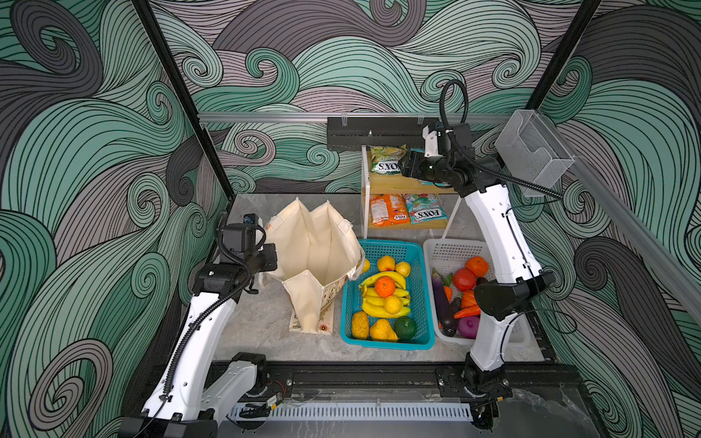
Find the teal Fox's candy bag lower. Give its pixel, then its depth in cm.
(423, 208), 92.8 cm
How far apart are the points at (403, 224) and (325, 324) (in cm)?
42.1
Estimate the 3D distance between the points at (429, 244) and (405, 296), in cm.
20.3
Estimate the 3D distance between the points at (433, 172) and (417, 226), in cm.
31.9
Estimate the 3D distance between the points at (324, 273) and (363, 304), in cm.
18.7
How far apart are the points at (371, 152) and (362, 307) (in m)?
0.502
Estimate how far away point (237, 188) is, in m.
1.256
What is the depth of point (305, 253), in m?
1.012
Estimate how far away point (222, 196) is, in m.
1.216
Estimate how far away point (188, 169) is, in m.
0.956
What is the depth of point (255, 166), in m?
1.161
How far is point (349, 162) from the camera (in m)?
1.146
